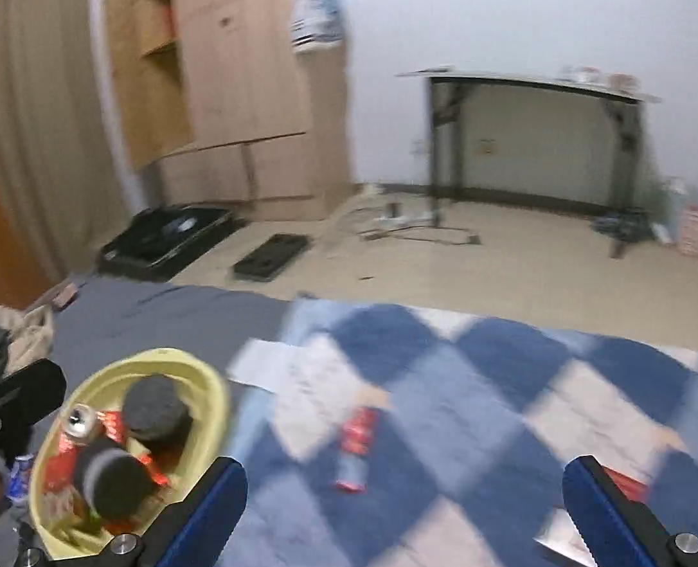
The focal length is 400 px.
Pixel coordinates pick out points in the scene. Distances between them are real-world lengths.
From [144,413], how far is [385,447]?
0.791ft

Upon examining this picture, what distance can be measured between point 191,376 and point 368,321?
0.721ft

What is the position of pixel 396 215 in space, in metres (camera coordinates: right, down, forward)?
(0.218, -0.329, 1.893)

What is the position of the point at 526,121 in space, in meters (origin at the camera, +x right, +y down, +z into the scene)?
(0.837, -0.839, 1.749)

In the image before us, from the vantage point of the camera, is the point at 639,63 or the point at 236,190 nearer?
the point at 639,63

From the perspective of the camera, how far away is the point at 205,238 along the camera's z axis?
1.93 m

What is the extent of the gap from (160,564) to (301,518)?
0.897ft

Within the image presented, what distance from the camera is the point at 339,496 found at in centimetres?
30.3

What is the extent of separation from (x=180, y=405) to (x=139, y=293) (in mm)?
397

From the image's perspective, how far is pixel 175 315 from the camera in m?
0.58

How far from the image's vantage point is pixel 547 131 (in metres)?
1.72

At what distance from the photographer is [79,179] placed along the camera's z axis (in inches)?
72.97

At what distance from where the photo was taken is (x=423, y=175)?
2.15 m

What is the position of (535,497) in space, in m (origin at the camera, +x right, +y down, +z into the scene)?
(0.146, 0.167, 0.260)

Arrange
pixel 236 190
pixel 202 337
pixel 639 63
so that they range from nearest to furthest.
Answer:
pixel 202 337, pixel 639 63, pixel 236 190

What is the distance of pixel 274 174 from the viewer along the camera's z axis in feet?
6.54

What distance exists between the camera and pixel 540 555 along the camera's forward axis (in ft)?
0.72

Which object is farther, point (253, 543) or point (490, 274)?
point (490, 274)

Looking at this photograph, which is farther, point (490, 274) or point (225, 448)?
point (490, 274)

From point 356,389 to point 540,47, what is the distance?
1878 millimetres

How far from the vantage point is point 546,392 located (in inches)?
13.43

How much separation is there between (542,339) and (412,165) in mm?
1884

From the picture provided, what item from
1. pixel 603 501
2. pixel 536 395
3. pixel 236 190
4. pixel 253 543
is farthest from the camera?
pixel 236 190
